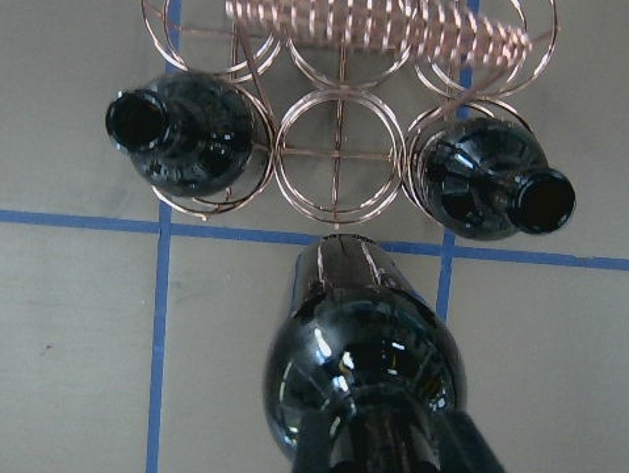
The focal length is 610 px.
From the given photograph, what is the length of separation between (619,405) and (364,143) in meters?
0.32

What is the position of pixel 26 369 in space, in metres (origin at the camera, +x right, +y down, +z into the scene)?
(-0.246, 0.114, 0.536)

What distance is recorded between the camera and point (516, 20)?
479 millimetres

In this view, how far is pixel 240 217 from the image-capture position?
0.51m

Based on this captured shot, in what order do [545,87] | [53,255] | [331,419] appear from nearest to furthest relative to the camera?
[331,419]
[545,87]
[53,255]

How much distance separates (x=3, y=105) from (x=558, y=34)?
453mm

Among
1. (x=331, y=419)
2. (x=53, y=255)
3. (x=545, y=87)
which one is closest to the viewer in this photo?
(x=331, y=419)

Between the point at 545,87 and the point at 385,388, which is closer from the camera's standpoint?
the point at 385,388

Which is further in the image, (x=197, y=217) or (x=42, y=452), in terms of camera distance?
(x=42, y=452)

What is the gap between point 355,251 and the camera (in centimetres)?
33.0

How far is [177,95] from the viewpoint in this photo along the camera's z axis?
0.31 meters

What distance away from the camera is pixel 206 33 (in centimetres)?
48.6

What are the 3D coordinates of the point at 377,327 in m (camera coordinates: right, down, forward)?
(0.021, 0.030, 0.199)

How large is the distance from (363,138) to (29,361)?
342 mm

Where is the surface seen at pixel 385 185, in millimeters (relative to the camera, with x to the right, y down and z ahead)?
(58, -41, 494)

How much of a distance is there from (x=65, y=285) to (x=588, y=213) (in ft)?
1.46

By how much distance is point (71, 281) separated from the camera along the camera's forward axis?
0.52 m

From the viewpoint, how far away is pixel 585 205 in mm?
500

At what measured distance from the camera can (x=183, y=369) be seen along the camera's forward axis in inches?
20.94

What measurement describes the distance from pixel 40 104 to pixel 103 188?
0.08 metres

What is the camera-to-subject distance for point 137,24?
0.49 metres

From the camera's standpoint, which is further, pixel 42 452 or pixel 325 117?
pixel 42 452

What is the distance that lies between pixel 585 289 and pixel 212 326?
1.054 ft
